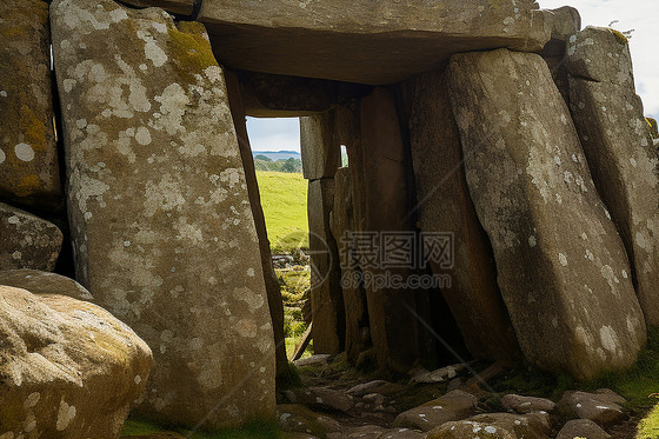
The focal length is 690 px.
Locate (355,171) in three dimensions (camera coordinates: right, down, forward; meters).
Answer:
(0.43, -0.76, 11.06)

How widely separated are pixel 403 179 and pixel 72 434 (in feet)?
26.9

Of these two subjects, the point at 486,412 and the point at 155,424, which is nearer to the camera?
the point at 155,424

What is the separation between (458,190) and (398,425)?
358 centimetres

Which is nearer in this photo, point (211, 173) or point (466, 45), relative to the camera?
point (211, 173)

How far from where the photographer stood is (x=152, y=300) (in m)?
6.49

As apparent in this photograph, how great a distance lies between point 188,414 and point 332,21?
183 inches

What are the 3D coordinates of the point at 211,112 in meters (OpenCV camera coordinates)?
(-1.22, -1.10, 7.30)

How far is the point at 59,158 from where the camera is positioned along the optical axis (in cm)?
726

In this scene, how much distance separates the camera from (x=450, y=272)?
9.61m

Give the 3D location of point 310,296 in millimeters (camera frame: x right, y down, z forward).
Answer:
(-411, 1647, 14807)

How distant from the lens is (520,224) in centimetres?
861

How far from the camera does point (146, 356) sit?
4281 mm

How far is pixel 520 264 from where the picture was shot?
856 cm

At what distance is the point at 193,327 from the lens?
6518mm

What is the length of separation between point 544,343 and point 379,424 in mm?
2234

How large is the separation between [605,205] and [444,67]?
3005mm

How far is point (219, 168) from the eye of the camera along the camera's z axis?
23.4 ft

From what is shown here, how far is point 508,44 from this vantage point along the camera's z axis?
30.1ft

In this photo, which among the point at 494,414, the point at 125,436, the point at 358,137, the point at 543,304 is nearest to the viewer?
the point at 125,436

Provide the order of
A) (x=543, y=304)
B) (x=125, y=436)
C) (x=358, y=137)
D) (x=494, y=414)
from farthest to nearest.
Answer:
(x=358, y=137) > (x=543, y=304) > (x=494, y=414) > (x=125, y=436)

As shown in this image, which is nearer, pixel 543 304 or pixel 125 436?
pixel 125 436

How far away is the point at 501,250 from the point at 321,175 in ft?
15.1
